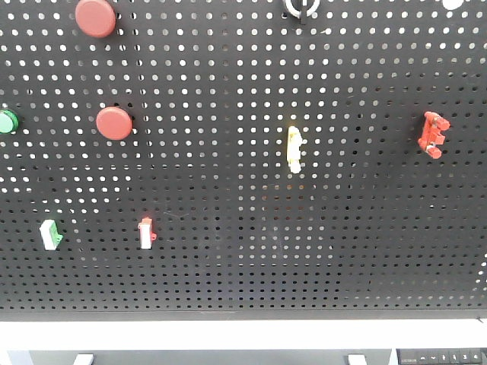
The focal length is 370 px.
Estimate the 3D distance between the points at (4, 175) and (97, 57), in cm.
19.9
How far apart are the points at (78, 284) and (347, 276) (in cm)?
39.7
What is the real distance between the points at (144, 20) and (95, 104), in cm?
11.2
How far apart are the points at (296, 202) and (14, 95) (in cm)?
36.1
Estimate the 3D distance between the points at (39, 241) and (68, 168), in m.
0.12
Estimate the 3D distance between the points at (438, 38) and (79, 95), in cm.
40.5
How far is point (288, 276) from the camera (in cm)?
54.8
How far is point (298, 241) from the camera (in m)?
0.52
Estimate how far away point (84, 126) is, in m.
0.45
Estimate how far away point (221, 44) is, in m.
0.41
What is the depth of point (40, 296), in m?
0.56
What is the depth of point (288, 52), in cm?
41.0
